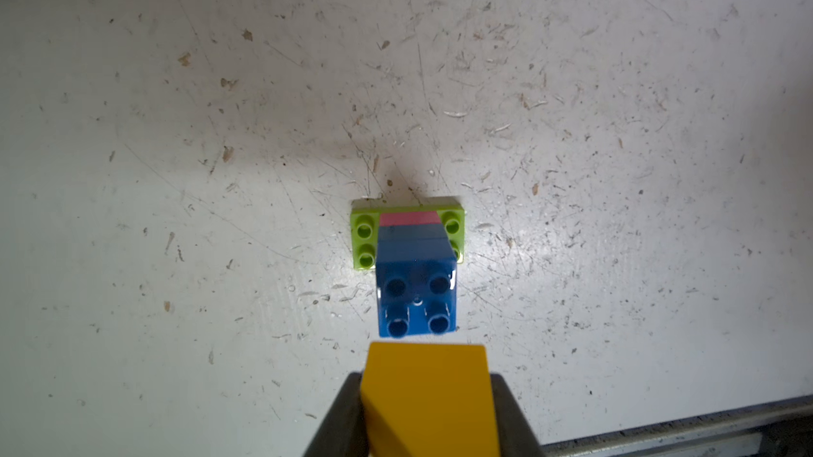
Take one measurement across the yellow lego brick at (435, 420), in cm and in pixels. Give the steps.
Actual size ≈ 2.9 cm
Edges: (365, 420), (495, 420)
Size in the image = 495 - 365 = 130 px
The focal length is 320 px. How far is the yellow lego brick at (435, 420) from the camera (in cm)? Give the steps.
Depth = focal length × actual size / size in the image = 320 × 2.9 / 130 = 7.1 cm
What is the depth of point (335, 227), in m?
0.18
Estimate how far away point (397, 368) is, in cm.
7.7
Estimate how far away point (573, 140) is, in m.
0.18
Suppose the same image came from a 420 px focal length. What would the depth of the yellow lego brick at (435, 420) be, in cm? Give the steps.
Depth = focal length × actual size / size in the image = 420 × 2.9 / 130 = 9.4 cm
